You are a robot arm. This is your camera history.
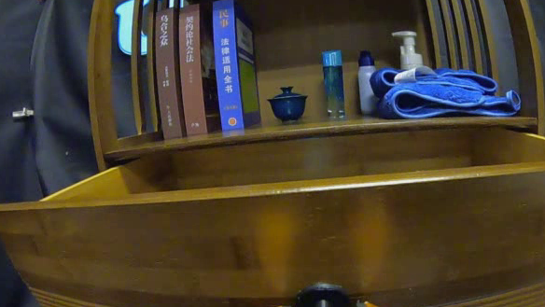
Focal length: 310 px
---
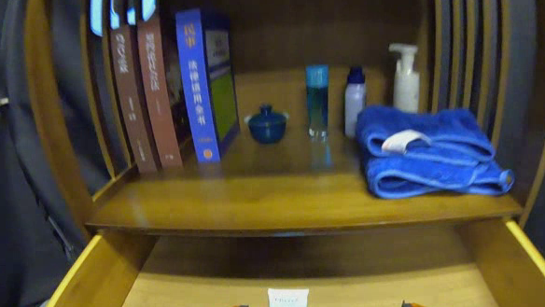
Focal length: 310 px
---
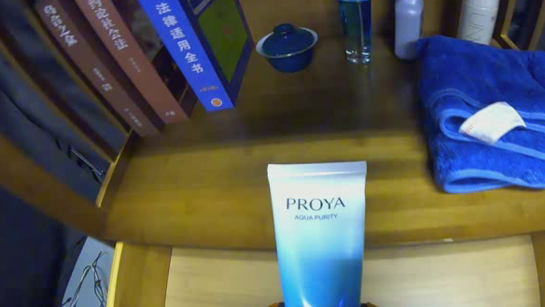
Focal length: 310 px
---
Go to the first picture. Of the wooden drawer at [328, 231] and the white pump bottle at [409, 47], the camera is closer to the wooden drawer.
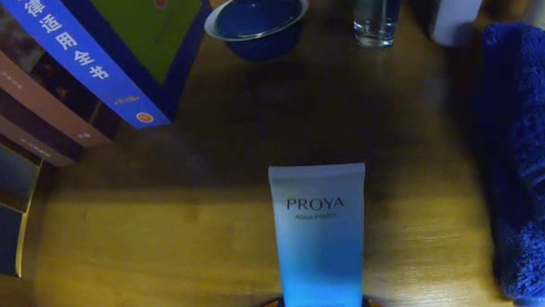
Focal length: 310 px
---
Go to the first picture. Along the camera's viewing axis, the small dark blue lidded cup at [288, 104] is 53.6 cm out.
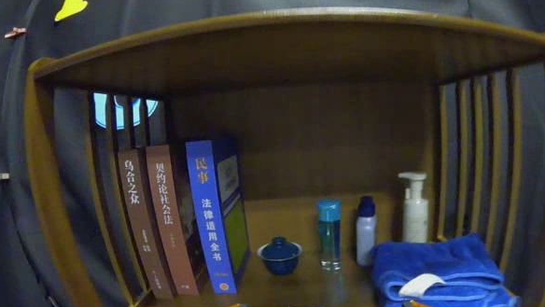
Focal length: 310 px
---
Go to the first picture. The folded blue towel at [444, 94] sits 31.2 cm from the camera.
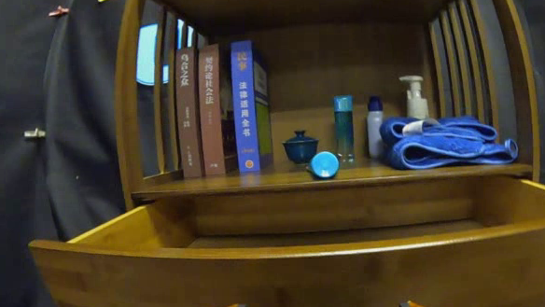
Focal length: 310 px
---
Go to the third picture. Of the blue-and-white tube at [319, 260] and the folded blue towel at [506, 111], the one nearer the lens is the blue-and-white tube.
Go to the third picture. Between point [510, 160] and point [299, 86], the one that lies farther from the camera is point [299, 86].
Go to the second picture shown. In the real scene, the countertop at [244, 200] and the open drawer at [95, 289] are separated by 23.4 cm, point to point.
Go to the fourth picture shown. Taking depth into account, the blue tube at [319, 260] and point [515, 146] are 10.4 cm apart.
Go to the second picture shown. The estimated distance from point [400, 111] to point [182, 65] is 32.0 cm.
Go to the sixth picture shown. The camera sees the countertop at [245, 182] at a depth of 38.3 cm.
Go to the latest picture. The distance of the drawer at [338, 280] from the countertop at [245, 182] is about 25.2 cm.
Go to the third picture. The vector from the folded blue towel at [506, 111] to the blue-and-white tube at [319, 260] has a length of 20.1 cm.
